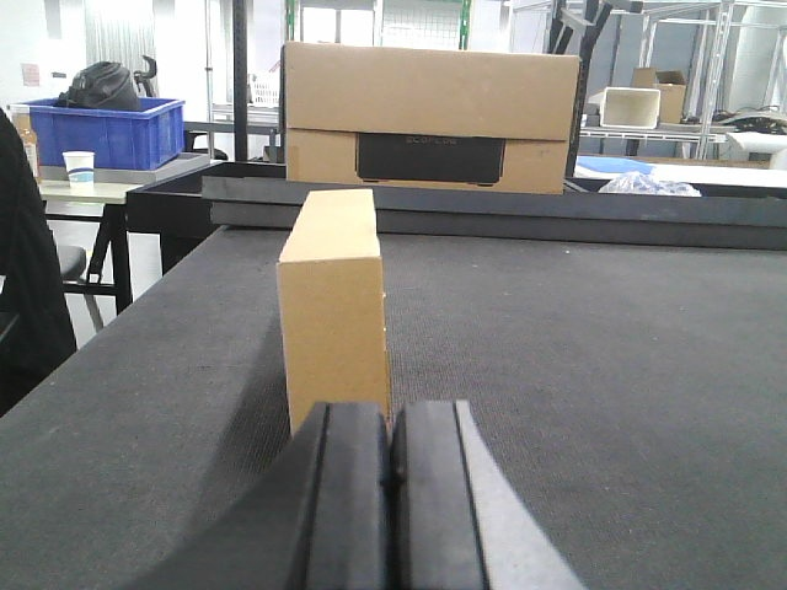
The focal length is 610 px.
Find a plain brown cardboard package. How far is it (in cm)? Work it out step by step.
Location: (328, 271)
Endpoints: (281, 313), (383, 305)
Size in pixels = √((383 - 281)² + (313 - 305)²) = 102 px
Real size ≈ 5.3 cm
Depth = focal length × real size / size in pixels = 610 × 5.3 / 102 = 31.7 cm
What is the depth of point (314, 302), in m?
0.314
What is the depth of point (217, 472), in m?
0.377
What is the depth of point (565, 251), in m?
0.940
